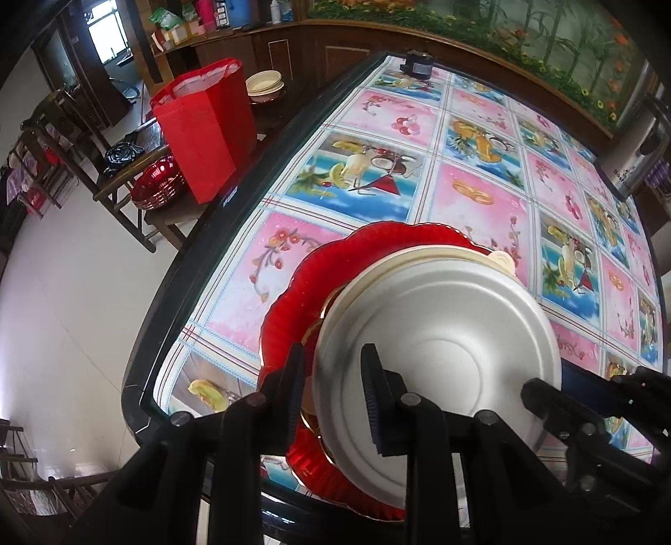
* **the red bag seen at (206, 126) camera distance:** 401 mm
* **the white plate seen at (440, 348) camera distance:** 142 mm
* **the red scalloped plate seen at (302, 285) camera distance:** 166 mm
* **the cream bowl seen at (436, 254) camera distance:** 142 mm
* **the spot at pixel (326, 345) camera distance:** 124 mm
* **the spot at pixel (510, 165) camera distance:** 281 mm
